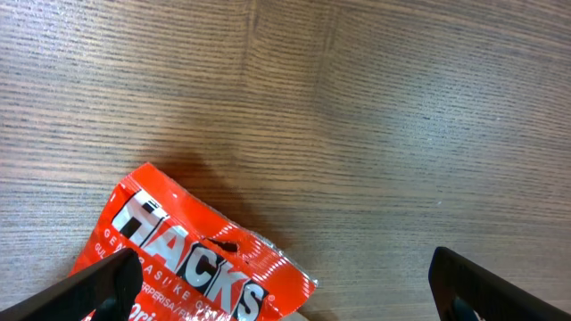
[request] Exercise: find the lateral displacement from the fingertips to the red snack packet at column 220, row 276. Reply in plain English.
[reply] For the red snack packet at column 220, row 276: 3.0 centimetres to the left.
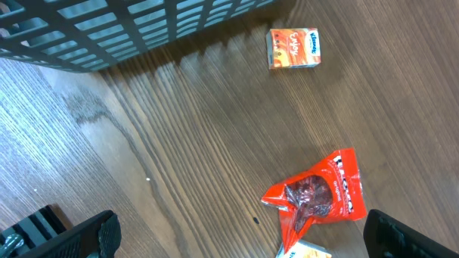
[request] Exercise: find the lateral displacement from the fingertips to the red crinkly snack bag at column 316, row 197. Reply in plain English.
[reply] For the red crinkly snack bag at column 316, row 197: 10.4 centimetres to the right.
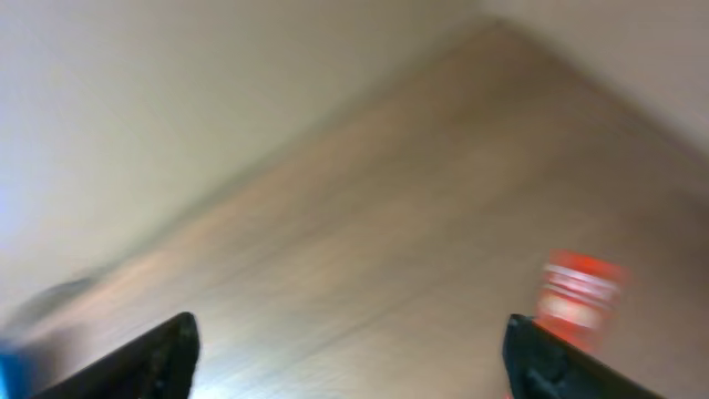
[request] Exercise: find the lateral displacement from the fingertips to the red snack bag at column 584, row 280. Reply in plain English.
[reply] For the red snack bag at column 584, row 280: 19.0 centimetres to the right.
